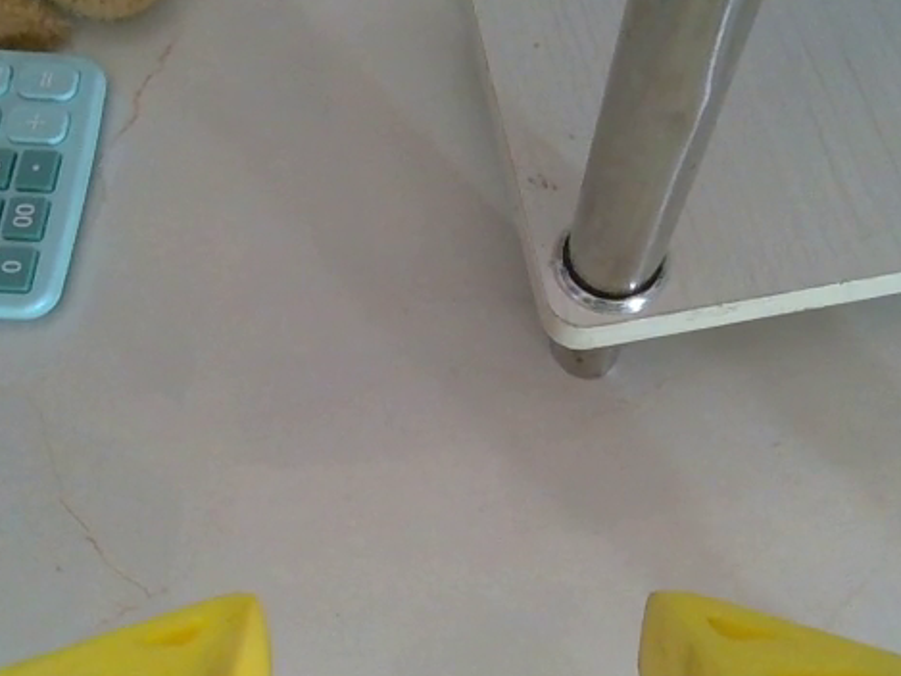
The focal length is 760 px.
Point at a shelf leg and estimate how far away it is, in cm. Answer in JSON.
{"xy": [671, 102], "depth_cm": 14.2}
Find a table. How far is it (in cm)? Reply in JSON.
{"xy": [325, 467], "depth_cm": 25.6}
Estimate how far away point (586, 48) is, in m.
0.234
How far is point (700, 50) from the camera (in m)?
0.130
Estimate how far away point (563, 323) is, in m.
0.200
